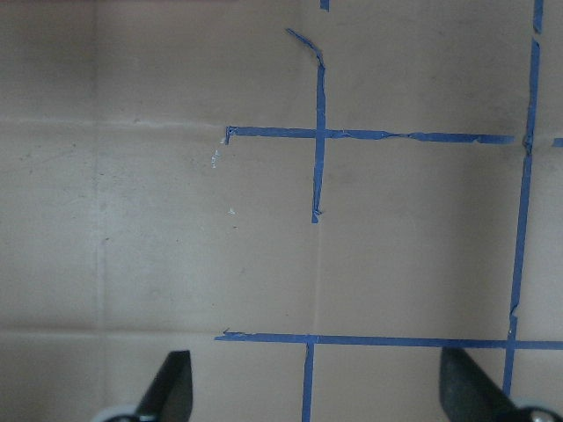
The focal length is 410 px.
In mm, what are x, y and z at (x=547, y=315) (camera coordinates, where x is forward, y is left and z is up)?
(484, -314, -124)

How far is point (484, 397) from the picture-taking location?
4.45 inches

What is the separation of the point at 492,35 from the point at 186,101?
347 millimetres

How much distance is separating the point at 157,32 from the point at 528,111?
1.393 ft

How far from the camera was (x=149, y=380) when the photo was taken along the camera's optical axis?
0.489 meters

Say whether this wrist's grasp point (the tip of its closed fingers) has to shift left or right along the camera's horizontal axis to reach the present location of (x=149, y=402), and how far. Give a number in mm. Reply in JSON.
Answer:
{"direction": "left", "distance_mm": 49}

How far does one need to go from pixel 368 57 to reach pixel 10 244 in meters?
0.461

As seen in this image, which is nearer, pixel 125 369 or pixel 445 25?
pixel 445 25

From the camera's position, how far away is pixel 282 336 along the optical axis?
19.08 inches

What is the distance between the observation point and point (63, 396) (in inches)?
19.31

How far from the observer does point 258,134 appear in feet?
1.515

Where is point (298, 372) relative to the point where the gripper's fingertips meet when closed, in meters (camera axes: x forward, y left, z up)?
(0.329, -0.007, -0.135)

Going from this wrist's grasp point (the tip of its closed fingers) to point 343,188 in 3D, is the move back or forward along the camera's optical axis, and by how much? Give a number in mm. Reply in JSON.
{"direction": "forward", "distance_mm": 308}

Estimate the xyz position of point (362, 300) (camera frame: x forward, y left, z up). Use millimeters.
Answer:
(481, -93, -105)

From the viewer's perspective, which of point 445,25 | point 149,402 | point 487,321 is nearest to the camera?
point 149,402

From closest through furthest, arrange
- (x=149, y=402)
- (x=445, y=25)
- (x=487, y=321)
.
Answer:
(x=149, y=402) < (x=445, y=25) < (x=487, y=321)

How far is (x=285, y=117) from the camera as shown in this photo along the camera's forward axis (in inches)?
18.12

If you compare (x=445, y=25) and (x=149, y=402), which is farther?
(x=445, y=25)

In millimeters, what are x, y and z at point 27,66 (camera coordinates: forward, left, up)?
(453, 285, 161)

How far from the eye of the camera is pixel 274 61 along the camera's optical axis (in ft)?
1.490

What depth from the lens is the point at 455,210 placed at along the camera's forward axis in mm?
472

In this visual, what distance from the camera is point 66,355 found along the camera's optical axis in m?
0.486

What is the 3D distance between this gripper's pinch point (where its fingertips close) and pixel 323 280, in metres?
0.321

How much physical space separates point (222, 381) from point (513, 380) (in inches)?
13.84

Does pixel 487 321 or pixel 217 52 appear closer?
pixel 217 52

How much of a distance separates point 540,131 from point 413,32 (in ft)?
0.602

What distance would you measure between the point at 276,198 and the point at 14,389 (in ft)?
1.284
